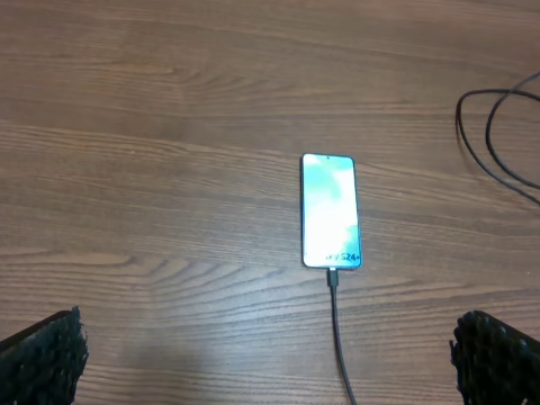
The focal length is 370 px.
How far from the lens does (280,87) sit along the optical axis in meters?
0.554

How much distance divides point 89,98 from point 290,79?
0.960 feet

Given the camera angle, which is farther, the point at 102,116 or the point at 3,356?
the point at 102,116

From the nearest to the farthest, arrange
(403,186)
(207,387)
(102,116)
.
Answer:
(207,387), (102,116), (403,186)

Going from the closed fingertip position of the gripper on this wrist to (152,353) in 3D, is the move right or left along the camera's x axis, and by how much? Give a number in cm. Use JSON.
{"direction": "left", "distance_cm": 12.6}

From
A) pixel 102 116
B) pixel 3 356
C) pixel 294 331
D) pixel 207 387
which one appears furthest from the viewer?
pixel 102 116

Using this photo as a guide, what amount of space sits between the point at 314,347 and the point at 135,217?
265mm

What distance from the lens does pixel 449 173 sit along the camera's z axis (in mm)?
545

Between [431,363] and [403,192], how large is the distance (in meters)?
0.222

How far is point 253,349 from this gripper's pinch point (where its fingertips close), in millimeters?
347

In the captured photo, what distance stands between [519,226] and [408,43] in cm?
34.5

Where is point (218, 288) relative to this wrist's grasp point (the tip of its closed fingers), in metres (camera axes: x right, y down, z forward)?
(-0.057, 0.068, 0.338)

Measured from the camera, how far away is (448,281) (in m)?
0.484

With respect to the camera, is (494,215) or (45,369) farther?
(494,215)

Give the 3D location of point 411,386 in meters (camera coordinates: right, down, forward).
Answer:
(0.165, 0.215, 0.430)

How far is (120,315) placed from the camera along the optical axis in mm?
405

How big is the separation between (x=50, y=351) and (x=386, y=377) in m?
0.430

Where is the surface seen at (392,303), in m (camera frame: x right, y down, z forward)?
(0.152, 0.126, 0.461)

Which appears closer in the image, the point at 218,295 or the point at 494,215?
the point at 218,295

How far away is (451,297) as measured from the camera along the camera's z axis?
1.566 feet

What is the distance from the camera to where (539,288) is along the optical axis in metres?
0.503

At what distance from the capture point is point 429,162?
1.795ft

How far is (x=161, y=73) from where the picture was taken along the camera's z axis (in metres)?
0.529

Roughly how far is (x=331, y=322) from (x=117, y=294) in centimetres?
25.3

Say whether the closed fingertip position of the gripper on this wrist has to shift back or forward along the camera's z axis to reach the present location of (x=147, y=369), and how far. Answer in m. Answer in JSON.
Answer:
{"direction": "forward", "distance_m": 0.295}

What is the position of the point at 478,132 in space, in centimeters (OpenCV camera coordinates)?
(32.8, -11.1, 58.3)

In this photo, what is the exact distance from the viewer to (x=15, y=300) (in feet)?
1.283
